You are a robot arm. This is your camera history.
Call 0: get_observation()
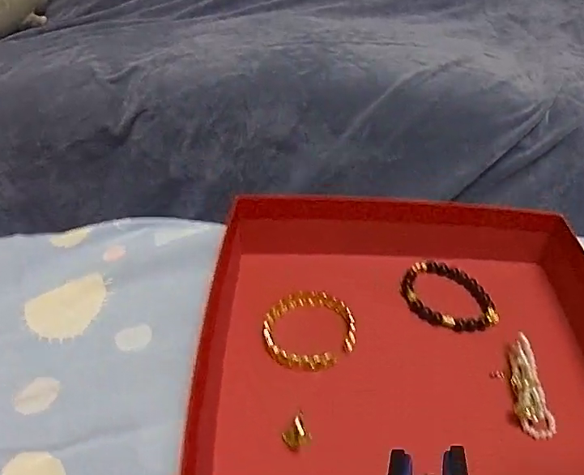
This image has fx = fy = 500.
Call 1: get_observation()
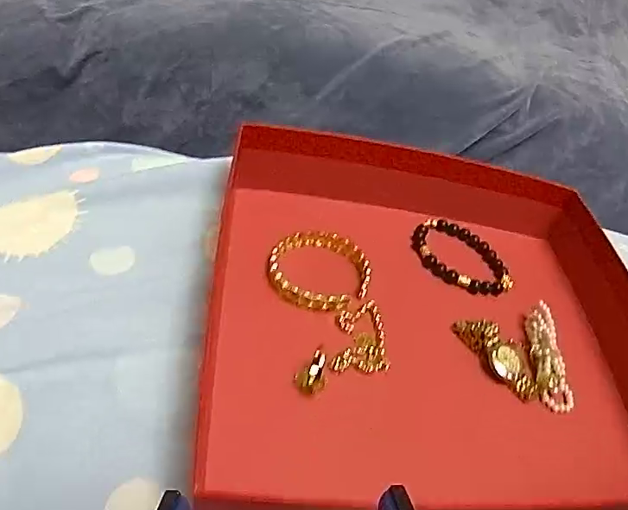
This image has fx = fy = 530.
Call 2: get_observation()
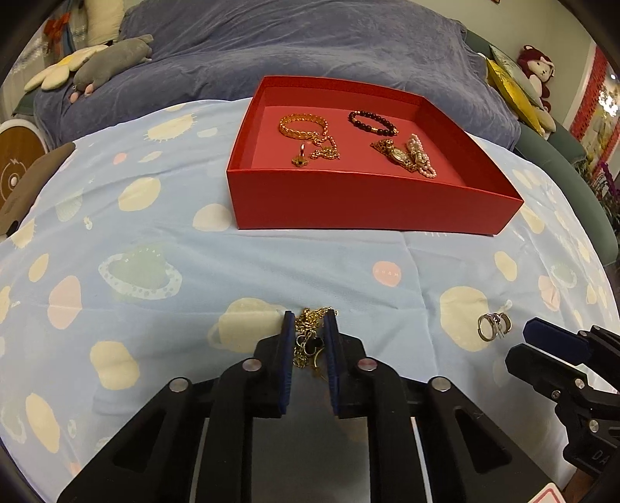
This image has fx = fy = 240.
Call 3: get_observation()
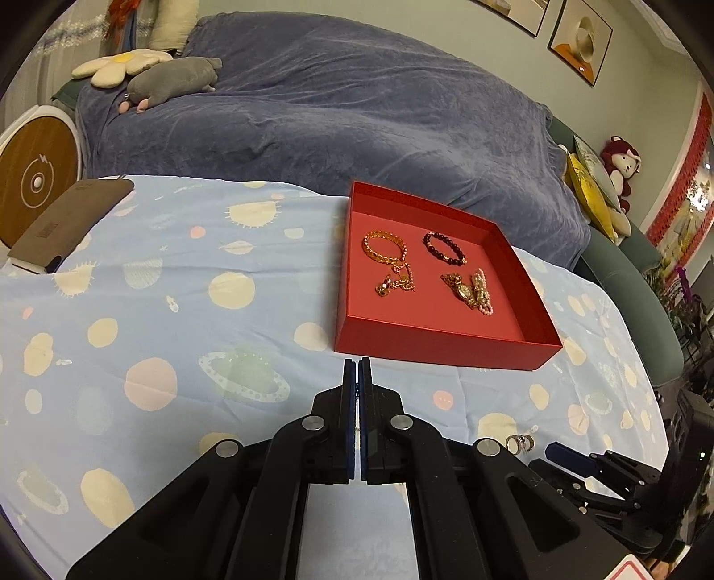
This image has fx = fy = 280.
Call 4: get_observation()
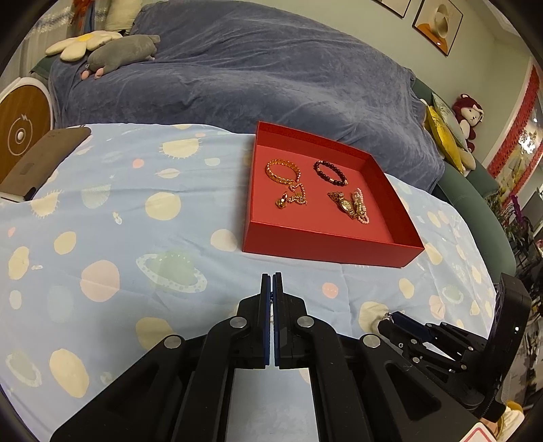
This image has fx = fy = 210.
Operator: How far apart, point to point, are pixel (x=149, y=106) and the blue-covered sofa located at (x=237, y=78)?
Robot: 374 millimetres
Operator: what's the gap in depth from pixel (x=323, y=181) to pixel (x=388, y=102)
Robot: 662 millimetres
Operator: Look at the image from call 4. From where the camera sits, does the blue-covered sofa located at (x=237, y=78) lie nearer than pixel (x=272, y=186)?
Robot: no
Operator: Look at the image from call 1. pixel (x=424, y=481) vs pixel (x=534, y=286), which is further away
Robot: pixel (x=534, y=286)
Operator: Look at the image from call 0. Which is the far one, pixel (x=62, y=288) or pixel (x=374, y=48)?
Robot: pixel (x=374, y=48)
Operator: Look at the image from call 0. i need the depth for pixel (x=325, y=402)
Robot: 265 millimetres
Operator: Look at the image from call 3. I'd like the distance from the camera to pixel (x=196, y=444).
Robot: 144 millimetres
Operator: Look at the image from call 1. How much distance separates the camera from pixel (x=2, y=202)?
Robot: 293 millimetres
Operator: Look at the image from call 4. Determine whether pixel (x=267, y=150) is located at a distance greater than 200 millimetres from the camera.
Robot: yes
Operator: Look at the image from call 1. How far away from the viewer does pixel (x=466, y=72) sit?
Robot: 781 millimetres
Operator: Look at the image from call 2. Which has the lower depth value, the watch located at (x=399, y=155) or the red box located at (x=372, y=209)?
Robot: the red box
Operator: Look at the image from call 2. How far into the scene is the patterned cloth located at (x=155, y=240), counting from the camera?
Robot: 144 millimetres
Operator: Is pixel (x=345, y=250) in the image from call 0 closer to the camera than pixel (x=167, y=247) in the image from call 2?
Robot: no
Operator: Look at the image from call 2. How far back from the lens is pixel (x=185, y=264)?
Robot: 137 millimetres
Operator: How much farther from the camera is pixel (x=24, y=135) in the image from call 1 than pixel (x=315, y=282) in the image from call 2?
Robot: 583 millimetres
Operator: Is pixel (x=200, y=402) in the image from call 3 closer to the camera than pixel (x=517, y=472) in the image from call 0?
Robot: yes
